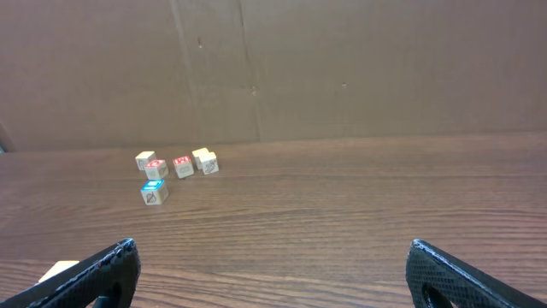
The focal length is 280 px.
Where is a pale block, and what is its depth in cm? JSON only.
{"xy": [156, 169], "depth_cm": 53.2}
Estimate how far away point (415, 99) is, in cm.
55.3
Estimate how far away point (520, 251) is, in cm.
29.6
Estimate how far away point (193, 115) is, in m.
0.661
